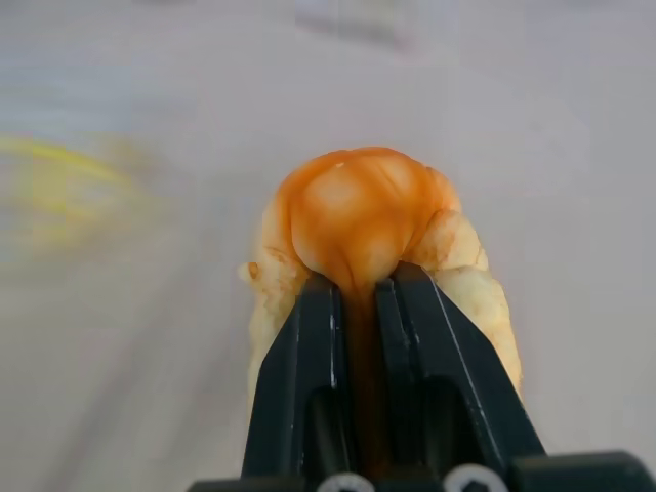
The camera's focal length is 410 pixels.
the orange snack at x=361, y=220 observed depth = 8.3 cm.
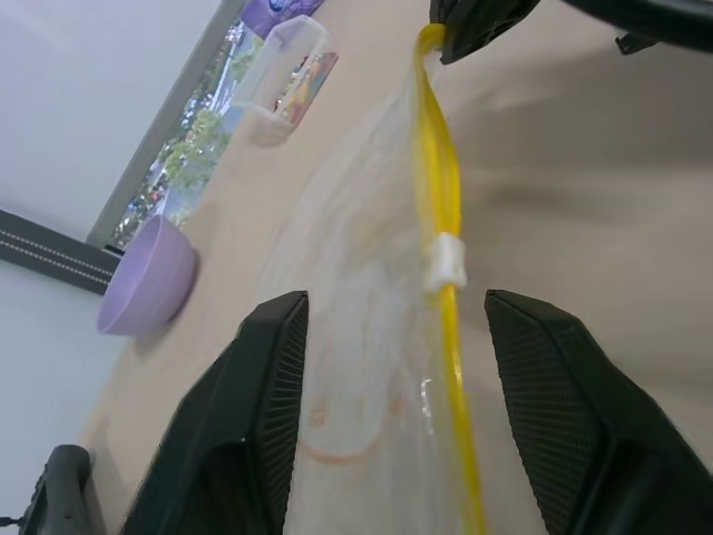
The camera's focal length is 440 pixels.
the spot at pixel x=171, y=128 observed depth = 68.2 cm.
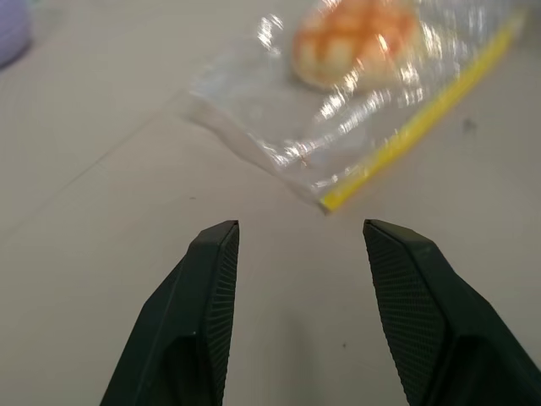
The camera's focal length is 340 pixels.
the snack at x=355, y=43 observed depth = 21.7 cm.
